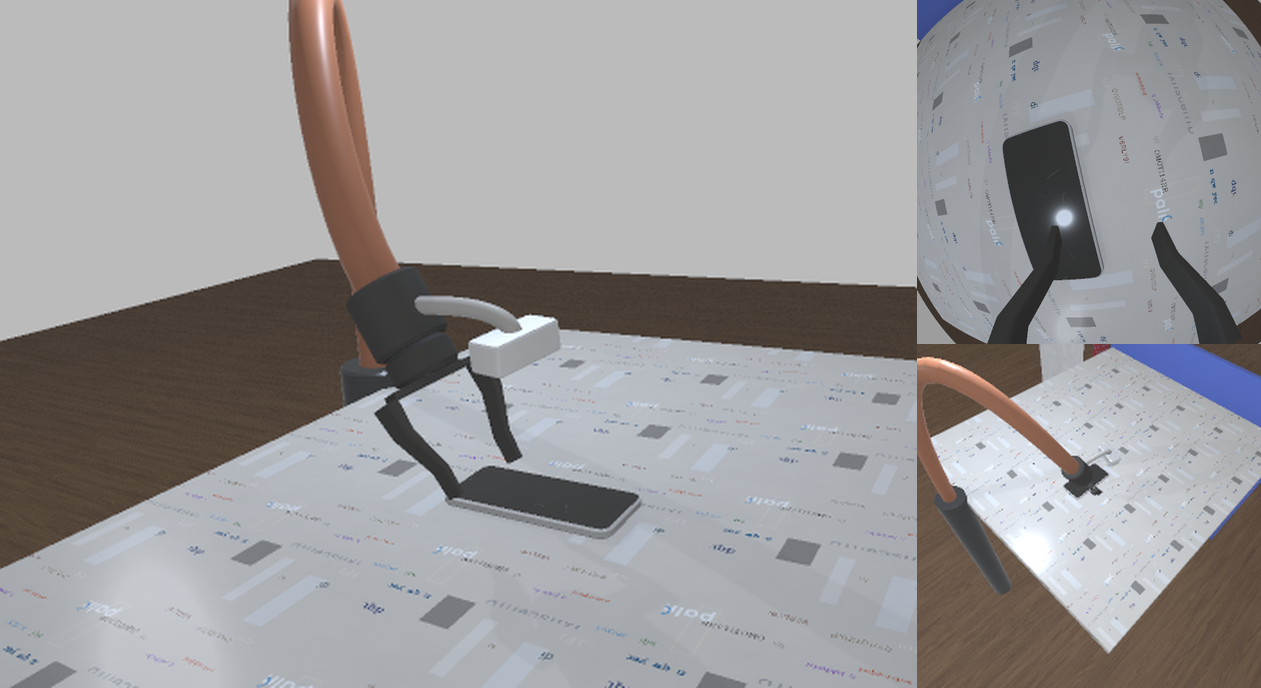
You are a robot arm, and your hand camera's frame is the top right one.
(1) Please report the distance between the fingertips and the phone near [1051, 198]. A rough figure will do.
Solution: 6 cm
